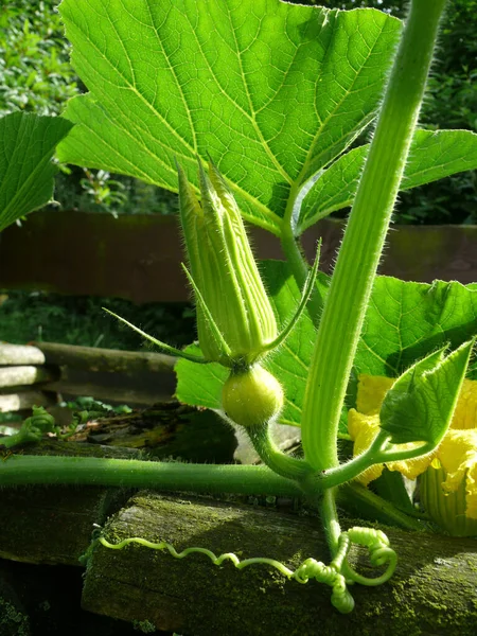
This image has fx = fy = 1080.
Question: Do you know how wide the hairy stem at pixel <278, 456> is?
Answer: Roughly 8 millimetres

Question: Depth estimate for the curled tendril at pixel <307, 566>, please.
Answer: Roughly 381 millimetres

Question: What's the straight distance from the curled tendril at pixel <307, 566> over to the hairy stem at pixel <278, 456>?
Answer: Roughly 55 millimetres

